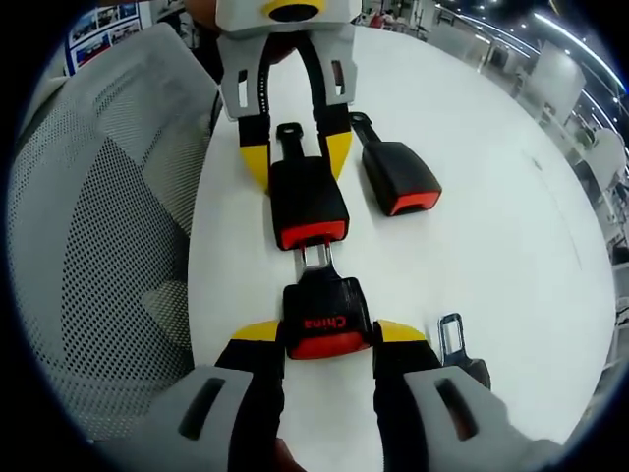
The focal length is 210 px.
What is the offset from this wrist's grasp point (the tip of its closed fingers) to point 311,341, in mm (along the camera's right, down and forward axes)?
(-9, -2, -17)

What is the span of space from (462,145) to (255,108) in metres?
0.282

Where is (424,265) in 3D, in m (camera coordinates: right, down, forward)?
(0.086, 0.025, 0.158)

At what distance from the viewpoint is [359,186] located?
190 millimetres

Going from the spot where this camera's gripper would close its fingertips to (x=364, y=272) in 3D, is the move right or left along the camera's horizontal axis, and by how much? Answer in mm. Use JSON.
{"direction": "right", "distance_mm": 29}

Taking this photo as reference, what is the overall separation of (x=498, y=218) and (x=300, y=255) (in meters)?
0.242

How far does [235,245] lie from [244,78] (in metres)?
0.130

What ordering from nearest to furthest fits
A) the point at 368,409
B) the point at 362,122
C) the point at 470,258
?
1. the point at 368,409
2. the point at 470,258
3. the point at 362,122

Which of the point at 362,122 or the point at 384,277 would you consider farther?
the point at 362,122

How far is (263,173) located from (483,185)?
263mm

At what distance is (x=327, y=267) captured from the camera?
143mm

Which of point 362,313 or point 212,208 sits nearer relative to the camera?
point 362,313

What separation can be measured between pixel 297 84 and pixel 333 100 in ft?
0.770

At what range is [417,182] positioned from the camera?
0.500 feet

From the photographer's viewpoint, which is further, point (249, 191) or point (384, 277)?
point (249, 191)

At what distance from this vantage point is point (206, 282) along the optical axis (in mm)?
142

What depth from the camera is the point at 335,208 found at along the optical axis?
0.143 m

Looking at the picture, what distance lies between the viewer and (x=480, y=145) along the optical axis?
24.1 cm

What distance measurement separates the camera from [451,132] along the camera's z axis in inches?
9.56

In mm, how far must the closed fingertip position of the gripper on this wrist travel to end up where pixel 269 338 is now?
49

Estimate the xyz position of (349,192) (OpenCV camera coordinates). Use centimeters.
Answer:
(2.7, -4.0, 18.7)

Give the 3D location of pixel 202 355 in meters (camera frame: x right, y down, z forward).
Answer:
(-0.085, 0.086, 0.115)

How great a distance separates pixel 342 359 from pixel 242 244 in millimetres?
114

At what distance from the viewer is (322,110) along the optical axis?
0.137 meters

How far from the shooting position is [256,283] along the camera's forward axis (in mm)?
145

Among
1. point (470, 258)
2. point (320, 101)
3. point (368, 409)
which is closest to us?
point (368, 409)

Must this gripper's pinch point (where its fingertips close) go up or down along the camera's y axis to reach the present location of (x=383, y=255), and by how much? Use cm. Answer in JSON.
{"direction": "up", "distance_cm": 4.7}
